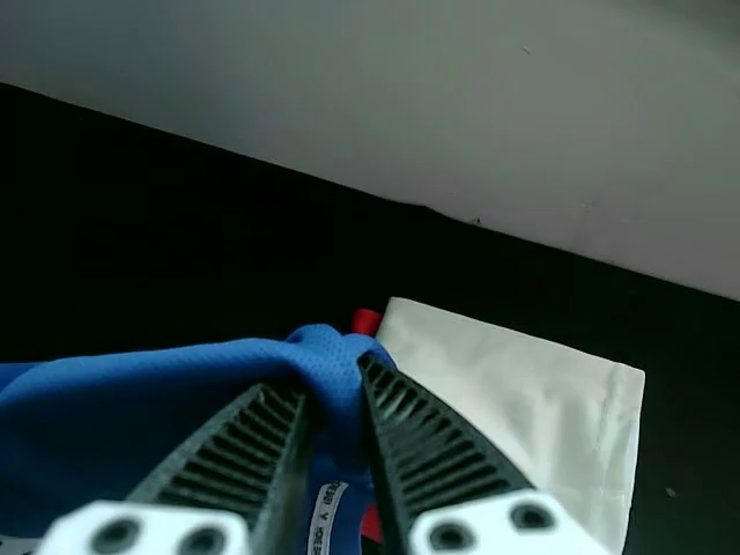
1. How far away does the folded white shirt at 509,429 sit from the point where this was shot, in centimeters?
34.5 cm
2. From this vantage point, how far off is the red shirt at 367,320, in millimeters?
377 mm
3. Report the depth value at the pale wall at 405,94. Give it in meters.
0.377 m
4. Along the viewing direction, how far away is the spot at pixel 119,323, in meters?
0.336 m
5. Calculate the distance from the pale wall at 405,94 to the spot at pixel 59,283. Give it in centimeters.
26.6 cm
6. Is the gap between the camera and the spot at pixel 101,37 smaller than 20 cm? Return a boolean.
False
